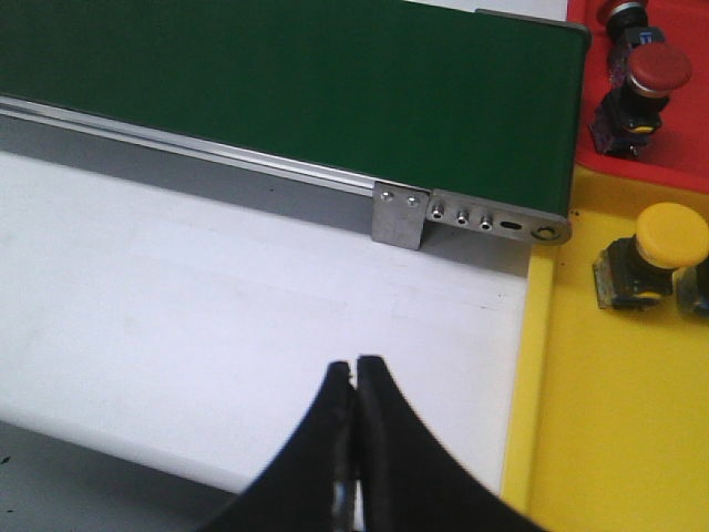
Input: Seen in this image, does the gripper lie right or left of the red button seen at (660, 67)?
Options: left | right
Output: left
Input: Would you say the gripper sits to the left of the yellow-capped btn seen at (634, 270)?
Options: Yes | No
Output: Yes
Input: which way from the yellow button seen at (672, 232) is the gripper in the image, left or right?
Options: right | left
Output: left
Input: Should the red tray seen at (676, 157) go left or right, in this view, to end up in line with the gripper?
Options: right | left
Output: left
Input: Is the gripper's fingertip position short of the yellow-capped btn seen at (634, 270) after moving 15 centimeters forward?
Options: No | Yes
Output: Yes
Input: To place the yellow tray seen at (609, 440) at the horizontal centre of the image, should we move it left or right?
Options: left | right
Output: left
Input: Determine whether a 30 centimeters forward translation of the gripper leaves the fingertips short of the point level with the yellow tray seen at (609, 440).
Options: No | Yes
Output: No
